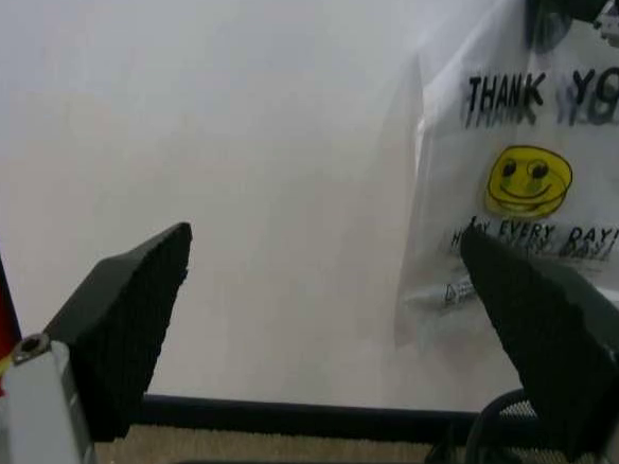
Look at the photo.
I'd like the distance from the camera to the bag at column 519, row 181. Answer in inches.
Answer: 18.7
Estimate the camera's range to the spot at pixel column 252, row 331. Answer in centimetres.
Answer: 57.2
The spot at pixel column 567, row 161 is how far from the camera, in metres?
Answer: 0.451
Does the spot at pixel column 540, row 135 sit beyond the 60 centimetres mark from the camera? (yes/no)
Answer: No.
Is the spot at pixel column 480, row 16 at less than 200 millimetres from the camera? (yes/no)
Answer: No.
